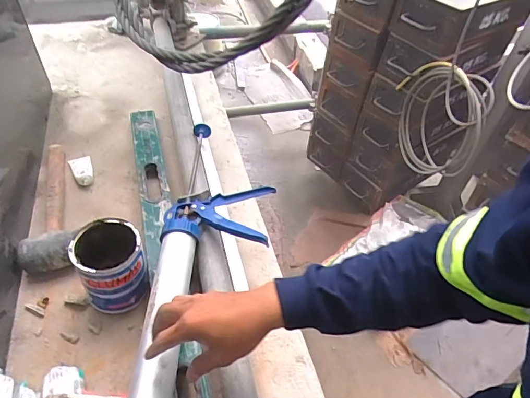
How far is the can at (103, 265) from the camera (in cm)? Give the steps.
Edges: (107, 217), (108, 314)
Physical size parallel to the image plane ≈ 15.5 cm
Size in the image = sqrt((108 - 107)^2 + (314 - 217)^2) = 97 px
Focal length ≈ 390 px
Distance from the camera = focal length * physical size / size in the image = 390 * 15.5 / 97 = 62.3 cm
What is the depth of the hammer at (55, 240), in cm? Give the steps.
Edges: (58, 144), (36, 273)
Physical size parallel to the image plane ≈ 25.3 cm
Size in the image = sqrt((58 - 36)^2 + (273 - 144)^2) = 131 px
Distance from the camera = focal length * physical size / size in the image = 390 * 25.3 / 131 = 75.3 cm
